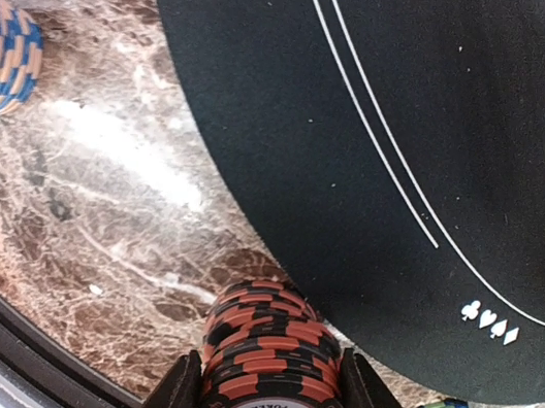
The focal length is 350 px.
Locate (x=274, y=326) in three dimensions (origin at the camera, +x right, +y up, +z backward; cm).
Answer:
(0.0, -3.4, -9.4)

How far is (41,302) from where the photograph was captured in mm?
123

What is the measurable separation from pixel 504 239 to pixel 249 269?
3.67 inches

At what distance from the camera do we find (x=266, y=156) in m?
0.103

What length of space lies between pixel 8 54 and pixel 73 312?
0.100 metres

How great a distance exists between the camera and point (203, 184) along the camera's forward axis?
0.107 metres

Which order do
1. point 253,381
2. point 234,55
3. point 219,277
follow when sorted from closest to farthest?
point 253,381 → point 234,55 → point 219,277

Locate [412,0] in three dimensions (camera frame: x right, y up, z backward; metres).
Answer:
(0.042, 0.061, -0.088)

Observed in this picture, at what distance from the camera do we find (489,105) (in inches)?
3.81

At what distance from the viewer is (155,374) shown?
0.132 m

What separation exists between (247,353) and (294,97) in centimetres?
7.0

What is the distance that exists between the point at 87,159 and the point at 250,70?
60 millimetres

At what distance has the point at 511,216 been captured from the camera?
0.354ft

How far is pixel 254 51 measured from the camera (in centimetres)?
9.4

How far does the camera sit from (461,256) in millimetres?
112

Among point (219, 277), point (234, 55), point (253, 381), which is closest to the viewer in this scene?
point (253, 381)

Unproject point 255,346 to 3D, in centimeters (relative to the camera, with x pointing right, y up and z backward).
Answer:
(-0.4, -3.6, -8.4)

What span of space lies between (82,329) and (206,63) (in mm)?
115

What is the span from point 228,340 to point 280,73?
76 mm

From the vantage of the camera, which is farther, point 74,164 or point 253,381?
point 74,164

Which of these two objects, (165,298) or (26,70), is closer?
(26,70)

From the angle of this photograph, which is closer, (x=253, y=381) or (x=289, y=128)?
(x=253, y=381)

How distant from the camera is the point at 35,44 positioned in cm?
9.0
